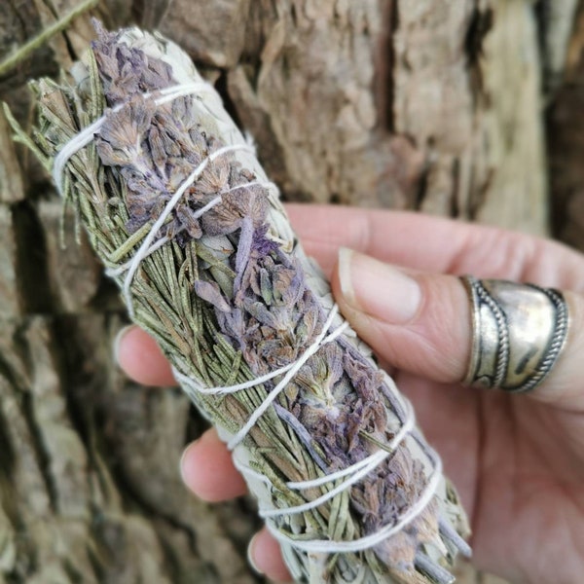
(1) open gripper how much for the silver ring seen at (514, 334)? (Unit: m) Answer in JSON.
Solution: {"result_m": 0.021}
(2) Estimate how far from the lens the silver ring seen at (514, 334) is. (Unit: m) Answer in JSON.
Solution: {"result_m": 0.173}
